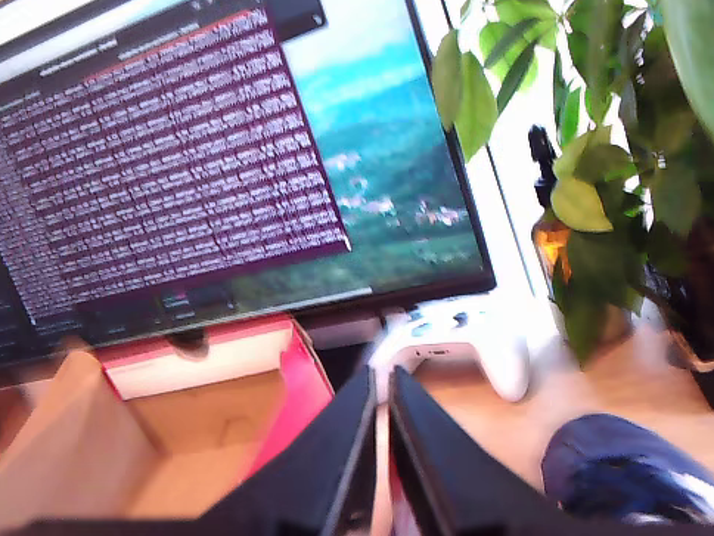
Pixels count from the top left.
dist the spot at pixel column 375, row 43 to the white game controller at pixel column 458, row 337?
Around 10.3 in

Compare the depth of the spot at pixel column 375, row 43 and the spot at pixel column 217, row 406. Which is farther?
The spot at pixel column 217, row 406

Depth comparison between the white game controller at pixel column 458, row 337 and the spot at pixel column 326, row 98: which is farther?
The white game controller at pixel column 458, row 337

